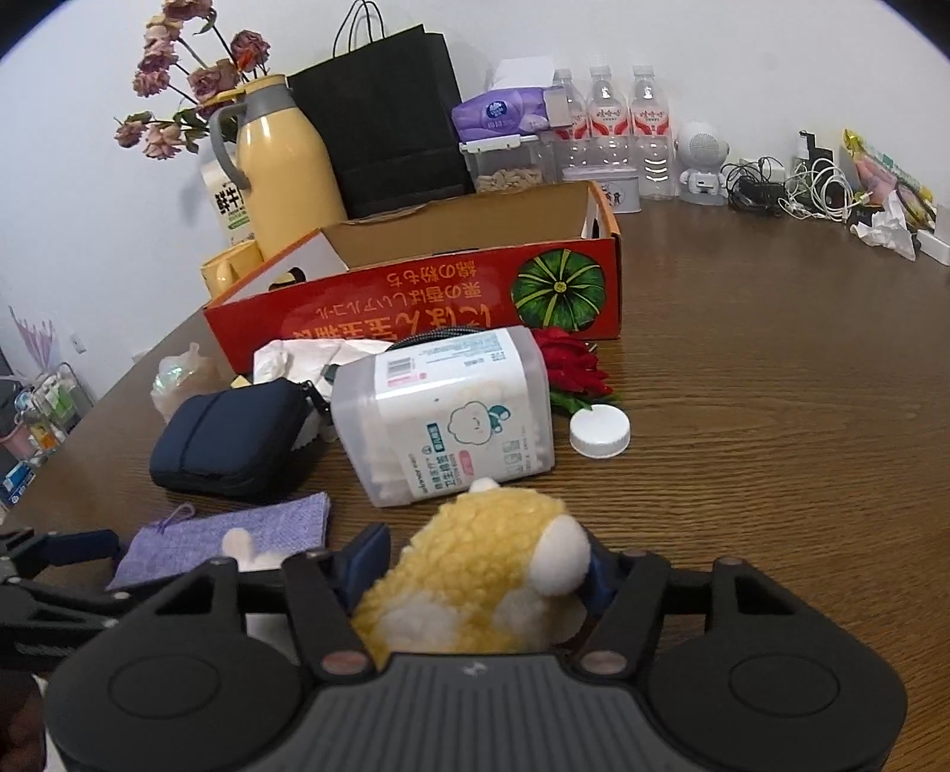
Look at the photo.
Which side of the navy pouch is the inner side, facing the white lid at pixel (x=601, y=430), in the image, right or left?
right
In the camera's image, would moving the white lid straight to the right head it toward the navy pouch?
no
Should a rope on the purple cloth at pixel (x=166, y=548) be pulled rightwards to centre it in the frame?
yes
